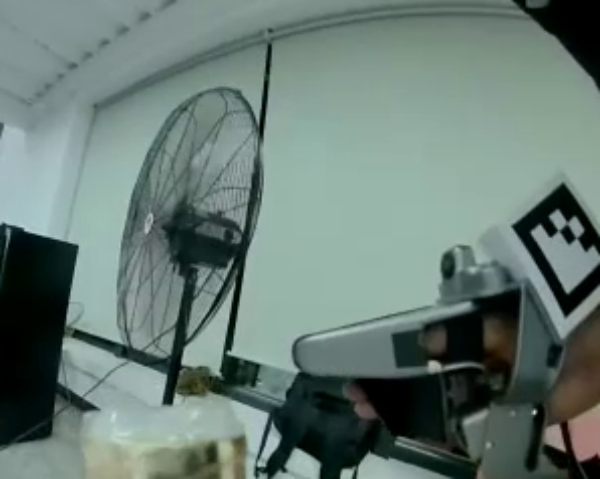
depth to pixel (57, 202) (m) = 2.17
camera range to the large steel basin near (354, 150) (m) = large steel basin not visible
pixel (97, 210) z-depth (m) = 2.16
